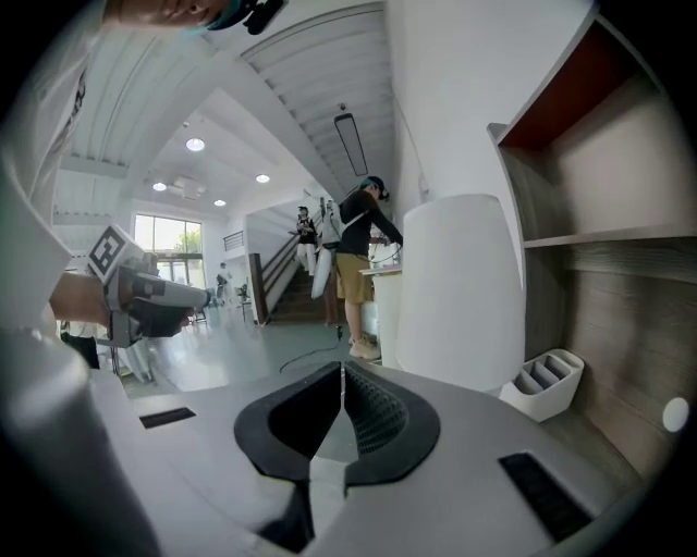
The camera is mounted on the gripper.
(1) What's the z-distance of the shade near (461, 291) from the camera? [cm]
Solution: About 12.6cm
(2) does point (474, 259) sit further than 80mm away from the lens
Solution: Yes
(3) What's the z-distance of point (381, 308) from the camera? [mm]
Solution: About 961mm
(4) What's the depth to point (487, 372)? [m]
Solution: About 0.106m
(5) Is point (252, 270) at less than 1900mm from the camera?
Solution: No
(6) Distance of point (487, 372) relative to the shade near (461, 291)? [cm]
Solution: About 7.8cm
